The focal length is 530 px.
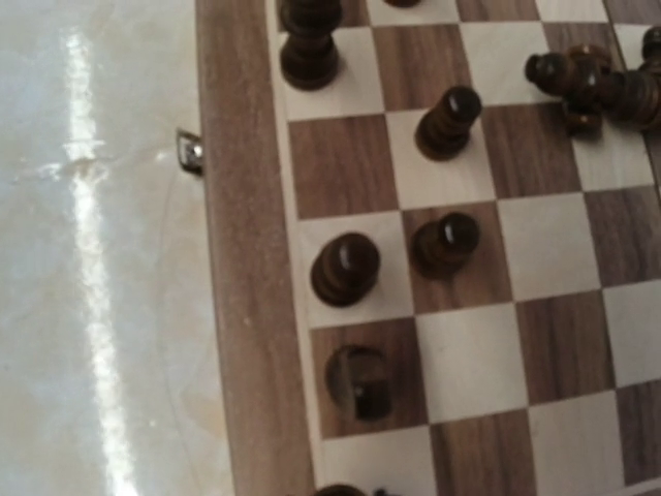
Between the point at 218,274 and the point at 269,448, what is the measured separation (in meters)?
0.05

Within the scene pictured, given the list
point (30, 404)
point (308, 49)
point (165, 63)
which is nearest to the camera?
point (308, 49)

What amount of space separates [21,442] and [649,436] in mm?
203

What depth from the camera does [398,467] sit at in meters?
0.14

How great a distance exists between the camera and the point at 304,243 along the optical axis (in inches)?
5.83

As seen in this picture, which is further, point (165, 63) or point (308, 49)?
point (165, 63)

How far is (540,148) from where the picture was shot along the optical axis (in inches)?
6.17

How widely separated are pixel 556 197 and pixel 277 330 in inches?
3.66

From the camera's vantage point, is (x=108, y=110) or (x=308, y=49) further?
(x=108, y=110)

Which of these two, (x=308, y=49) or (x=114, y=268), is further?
(x=114, y=268)

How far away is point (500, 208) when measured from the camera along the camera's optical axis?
15.3 cm

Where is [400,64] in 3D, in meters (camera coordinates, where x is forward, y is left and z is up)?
(0.159, -0.023, 0.058)

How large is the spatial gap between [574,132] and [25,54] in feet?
0.66

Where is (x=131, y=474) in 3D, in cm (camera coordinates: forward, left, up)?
(15.7, 6.3, -7.3)

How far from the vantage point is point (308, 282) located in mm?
146

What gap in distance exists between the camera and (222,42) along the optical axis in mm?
158

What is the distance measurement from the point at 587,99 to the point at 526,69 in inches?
0.80

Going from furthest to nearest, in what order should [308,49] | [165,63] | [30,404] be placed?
1. [165,63]
2. [30,404]
3. [308,49]

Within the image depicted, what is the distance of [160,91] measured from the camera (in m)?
0.18

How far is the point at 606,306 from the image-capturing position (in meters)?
0.15

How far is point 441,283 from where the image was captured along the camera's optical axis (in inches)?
5.80

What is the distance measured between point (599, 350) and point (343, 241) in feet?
0.30

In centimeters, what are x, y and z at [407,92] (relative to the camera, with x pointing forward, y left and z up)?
(15.8, -2.5, 4.8)
